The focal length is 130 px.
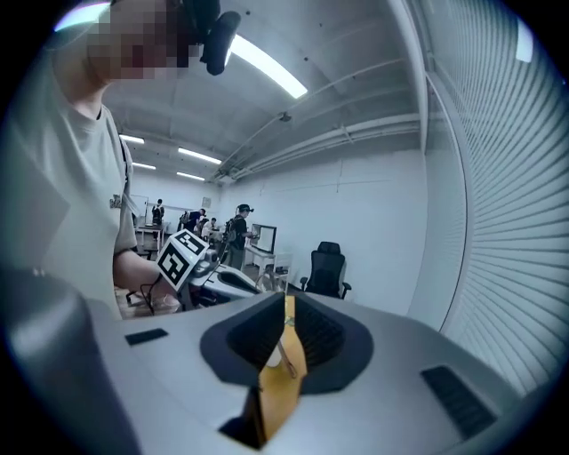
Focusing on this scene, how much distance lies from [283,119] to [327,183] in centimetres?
136.1

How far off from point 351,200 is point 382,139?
1.201 metres

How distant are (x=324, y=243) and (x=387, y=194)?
3.994 ft

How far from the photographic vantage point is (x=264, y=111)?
8.316 ft

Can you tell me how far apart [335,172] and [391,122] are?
1.272m

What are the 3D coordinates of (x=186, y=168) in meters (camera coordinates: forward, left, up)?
(4.956, 4.624, 2.612)

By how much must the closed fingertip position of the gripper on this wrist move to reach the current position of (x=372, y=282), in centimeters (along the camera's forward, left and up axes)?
(156.5, -121.8, -75.4)

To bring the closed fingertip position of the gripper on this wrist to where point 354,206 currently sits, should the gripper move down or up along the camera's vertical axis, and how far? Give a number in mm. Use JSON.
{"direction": "up", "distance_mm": 367}

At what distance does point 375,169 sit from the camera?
1829 millimetres

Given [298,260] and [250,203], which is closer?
[298,260]

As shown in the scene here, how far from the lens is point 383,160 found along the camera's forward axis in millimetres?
1742

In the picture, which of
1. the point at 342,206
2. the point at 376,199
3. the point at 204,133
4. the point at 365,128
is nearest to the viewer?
the point at 365,128

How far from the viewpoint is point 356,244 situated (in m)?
1.946

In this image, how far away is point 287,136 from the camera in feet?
10.029

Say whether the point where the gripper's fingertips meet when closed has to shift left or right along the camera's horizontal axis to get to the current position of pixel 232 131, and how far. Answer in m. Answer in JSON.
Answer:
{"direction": "left", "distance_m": 1.605}

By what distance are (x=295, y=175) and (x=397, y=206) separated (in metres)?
2.246

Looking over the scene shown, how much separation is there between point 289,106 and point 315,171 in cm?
150.1

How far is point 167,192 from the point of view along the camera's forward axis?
473.7 centimetres

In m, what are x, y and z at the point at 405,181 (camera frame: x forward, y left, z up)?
(1.487, -1.645, 0.624)

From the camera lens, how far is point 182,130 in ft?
9.539

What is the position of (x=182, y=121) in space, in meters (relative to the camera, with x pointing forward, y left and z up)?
(2.562, 2.915, 2.890)

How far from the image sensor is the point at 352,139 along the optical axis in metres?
1.746

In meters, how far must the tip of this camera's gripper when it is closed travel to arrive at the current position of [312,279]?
2.085

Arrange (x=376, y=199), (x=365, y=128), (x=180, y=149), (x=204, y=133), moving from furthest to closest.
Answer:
(x=204, y=133), (x=180, y=149), (x=376, y=199), (x=365, y=128)

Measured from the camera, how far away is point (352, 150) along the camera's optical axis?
2142 mm

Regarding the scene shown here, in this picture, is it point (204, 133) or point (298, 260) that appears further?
point (204, 133)

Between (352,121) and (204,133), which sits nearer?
(352,121)
